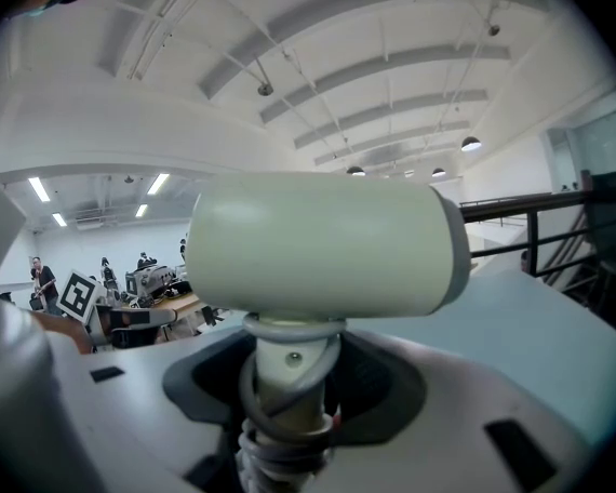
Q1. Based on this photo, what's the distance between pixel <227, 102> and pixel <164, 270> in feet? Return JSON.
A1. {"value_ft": 10}

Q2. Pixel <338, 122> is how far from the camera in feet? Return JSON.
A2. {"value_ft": 12}

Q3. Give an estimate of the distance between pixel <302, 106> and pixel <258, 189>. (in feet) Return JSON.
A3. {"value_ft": 14}

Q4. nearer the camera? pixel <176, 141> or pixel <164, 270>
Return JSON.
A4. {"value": "pixel <164, 270>"}

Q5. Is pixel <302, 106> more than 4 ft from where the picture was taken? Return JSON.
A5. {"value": true}

